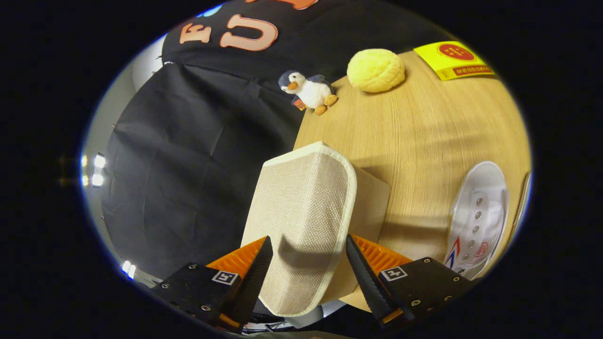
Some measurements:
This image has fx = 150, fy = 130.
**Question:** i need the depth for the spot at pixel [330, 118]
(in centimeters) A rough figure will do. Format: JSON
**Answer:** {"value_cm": 47}

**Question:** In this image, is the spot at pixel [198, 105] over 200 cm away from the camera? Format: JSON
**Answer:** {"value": false}

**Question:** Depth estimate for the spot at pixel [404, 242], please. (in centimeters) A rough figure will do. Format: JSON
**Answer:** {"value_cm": 20}

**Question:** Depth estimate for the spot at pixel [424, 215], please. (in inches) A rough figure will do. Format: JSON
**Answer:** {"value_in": 7}

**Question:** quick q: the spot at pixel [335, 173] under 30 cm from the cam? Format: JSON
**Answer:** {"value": true}

